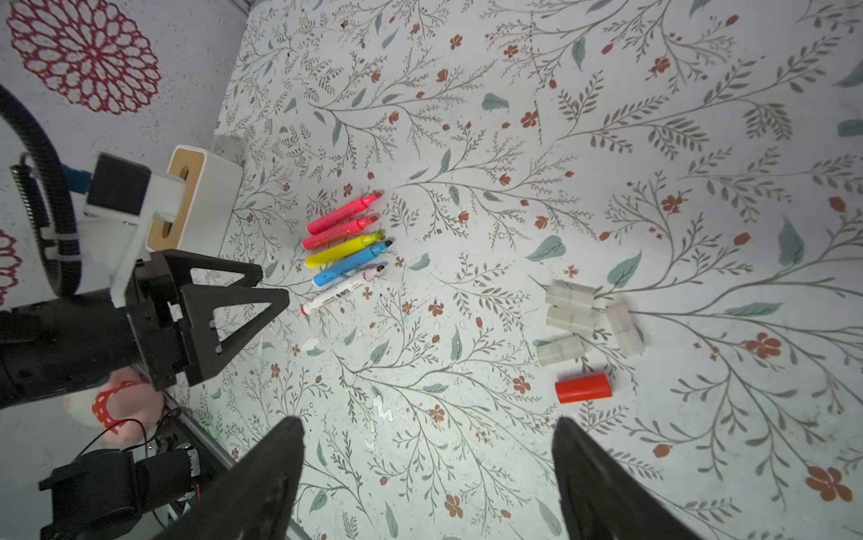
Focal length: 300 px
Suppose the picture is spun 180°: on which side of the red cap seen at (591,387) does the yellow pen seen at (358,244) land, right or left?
right
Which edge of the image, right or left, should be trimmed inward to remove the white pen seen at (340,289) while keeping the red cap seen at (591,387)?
left
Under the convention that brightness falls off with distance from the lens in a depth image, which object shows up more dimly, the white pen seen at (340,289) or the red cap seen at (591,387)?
the white pen
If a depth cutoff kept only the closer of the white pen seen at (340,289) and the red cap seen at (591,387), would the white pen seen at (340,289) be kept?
no
